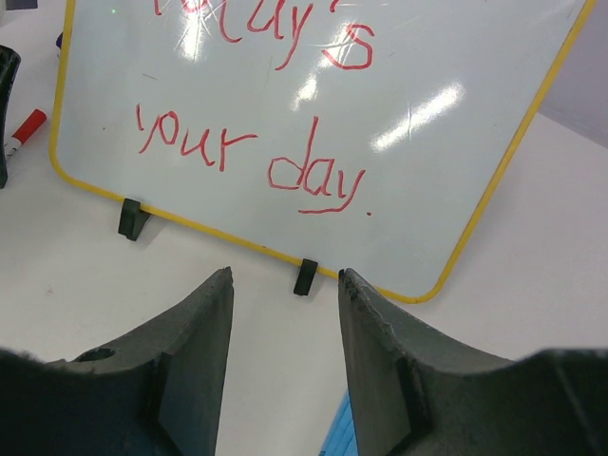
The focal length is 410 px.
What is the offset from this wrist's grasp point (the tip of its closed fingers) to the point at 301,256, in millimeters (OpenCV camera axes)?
(5, 6, 197)

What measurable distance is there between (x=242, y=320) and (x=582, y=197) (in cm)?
45.5

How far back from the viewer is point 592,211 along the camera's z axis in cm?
51.3

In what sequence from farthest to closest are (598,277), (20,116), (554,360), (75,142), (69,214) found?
(598,277)
(20,116)
(69,214)
(75,142)
(554,360)

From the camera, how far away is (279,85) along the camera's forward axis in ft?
0.993

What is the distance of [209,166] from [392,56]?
0.159m

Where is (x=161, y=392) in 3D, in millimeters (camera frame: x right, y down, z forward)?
(-22, 26, 63)

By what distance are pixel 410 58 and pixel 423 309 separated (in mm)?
220

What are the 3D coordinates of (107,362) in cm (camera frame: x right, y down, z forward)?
(-3.2, 2.2, 6.6)

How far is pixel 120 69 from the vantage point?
30.6 cm

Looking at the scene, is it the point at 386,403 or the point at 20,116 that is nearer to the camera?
the point at 386,403

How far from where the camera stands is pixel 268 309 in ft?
1.149

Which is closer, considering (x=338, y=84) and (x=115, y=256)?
(x=338, y=84)

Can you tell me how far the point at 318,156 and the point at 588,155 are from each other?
18.07 inches

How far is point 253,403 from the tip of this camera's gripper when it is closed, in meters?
0.200

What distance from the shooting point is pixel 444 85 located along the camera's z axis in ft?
0.967

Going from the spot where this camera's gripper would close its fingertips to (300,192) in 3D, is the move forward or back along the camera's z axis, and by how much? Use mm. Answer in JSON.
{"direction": "forward", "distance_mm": 179}

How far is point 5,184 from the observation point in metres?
0.342

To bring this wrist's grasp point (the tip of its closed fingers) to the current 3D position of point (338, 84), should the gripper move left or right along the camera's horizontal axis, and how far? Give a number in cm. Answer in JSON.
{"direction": "right", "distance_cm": 3.2}

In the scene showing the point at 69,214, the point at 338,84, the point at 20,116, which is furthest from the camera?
the point at 20,116

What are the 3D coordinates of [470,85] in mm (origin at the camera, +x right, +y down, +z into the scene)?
(117, -100, 293)

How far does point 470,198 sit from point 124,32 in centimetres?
28.8

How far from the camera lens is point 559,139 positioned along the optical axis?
1.891 ft

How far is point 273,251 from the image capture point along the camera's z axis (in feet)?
1.137

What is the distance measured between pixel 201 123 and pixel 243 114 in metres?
0.034

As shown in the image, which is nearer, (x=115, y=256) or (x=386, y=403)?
(x=386, y=403)

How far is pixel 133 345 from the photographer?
79 mm
